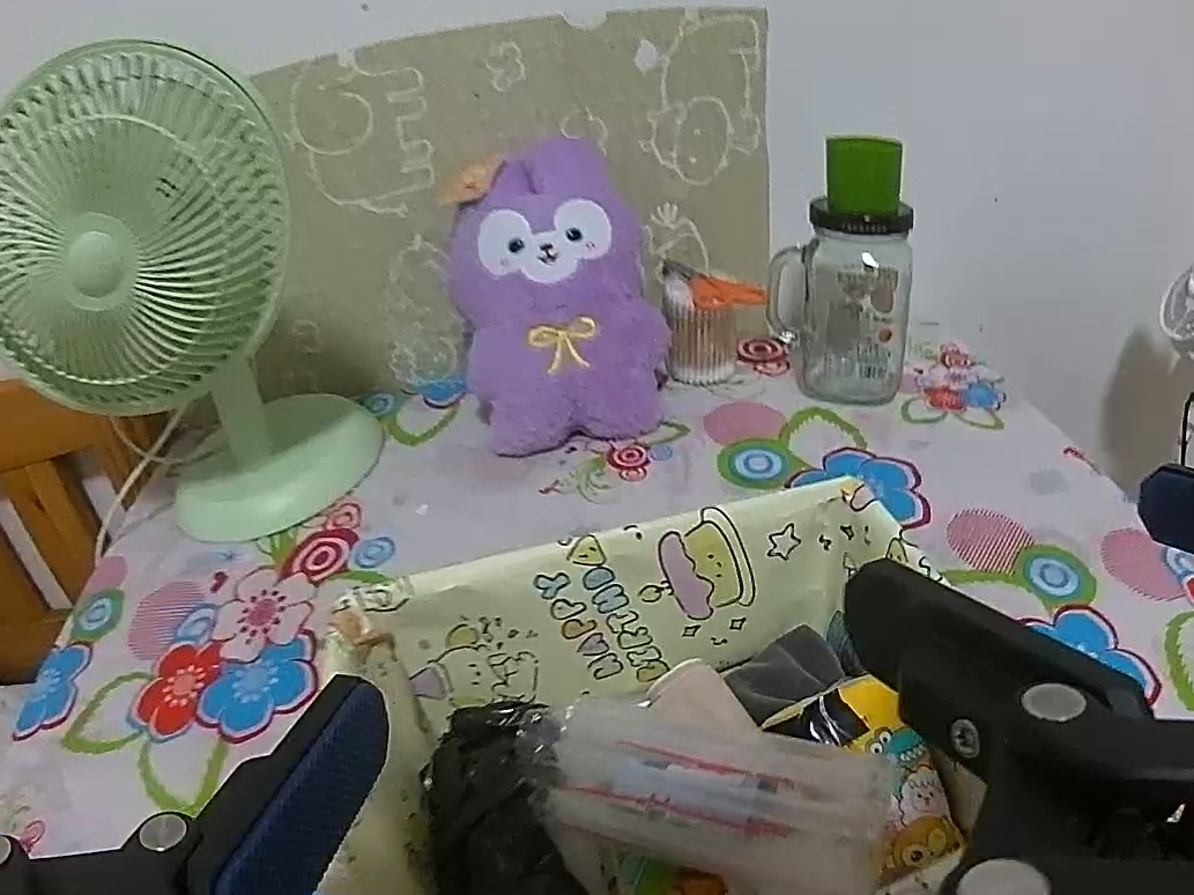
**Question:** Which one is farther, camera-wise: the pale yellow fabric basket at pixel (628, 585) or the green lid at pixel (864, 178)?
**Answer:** the green lid

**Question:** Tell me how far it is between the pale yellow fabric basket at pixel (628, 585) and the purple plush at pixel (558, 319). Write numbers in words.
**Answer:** twenty-five centimetres

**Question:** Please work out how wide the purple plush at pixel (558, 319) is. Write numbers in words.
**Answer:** thirteen centimetres

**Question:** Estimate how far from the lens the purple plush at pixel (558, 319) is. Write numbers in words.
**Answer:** forty-four centimetres

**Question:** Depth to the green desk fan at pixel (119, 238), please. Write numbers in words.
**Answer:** twenty-five centimetres

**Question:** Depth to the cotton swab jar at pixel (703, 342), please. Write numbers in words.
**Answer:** fifty-two centimetres

